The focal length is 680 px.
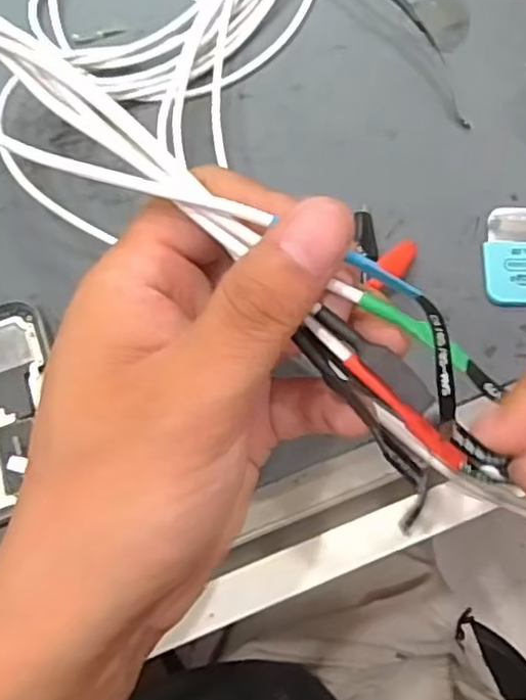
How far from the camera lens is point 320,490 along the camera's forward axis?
244mm

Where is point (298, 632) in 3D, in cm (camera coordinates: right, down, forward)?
(2.6, 19.2, 47.3)

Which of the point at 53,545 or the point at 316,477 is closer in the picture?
the point at 53,545

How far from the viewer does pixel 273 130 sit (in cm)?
28.7

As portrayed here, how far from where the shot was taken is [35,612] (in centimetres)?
15.4

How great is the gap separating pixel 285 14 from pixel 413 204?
110mm

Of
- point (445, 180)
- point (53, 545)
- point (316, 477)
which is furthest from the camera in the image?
point (445, 180)

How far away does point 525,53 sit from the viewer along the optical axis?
0.28m

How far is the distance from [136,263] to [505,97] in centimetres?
19.5

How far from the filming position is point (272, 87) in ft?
0.96

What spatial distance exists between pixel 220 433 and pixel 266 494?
0.10m

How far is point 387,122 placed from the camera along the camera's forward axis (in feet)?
0.93

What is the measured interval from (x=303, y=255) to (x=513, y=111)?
0.18 meters

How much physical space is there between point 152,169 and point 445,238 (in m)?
0.14

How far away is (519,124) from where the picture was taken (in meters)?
0.27

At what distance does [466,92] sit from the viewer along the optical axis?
0.28m

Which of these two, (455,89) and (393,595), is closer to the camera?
(455,89)

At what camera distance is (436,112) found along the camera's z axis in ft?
0.92

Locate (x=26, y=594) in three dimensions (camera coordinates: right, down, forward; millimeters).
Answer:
(-50, 52, 156)

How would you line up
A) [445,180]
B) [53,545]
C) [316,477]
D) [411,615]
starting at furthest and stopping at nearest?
[411,615] → [445,180] → [316,477] → [53,545]

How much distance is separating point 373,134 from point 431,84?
3.5cm

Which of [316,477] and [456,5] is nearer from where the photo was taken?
[316,477]

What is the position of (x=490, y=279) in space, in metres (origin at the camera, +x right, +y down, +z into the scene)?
(0.087, -0.027, 0.252)
